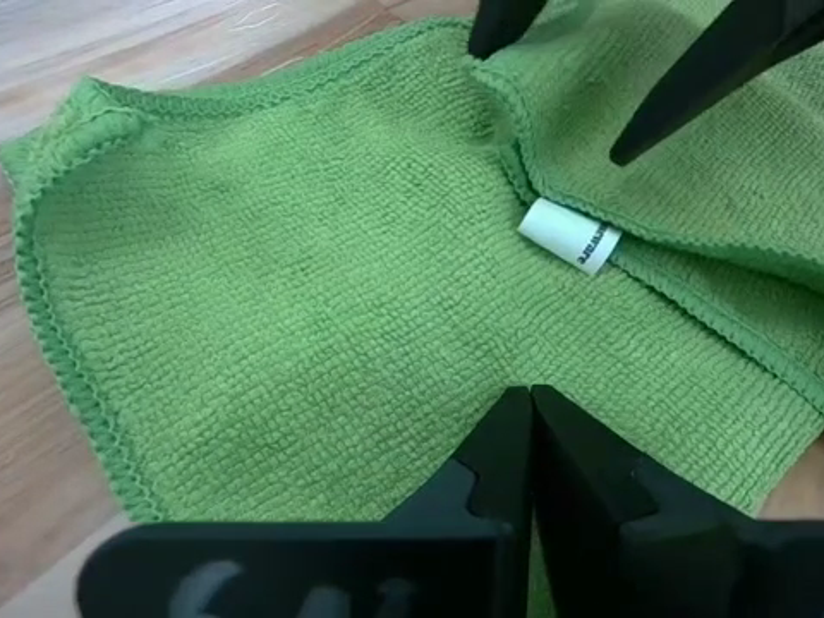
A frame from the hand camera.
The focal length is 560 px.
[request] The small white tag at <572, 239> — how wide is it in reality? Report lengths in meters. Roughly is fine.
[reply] About 0.01 m.
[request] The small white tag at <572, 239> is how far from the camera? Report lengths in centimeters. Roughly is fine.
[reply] Looks like 13 cm.
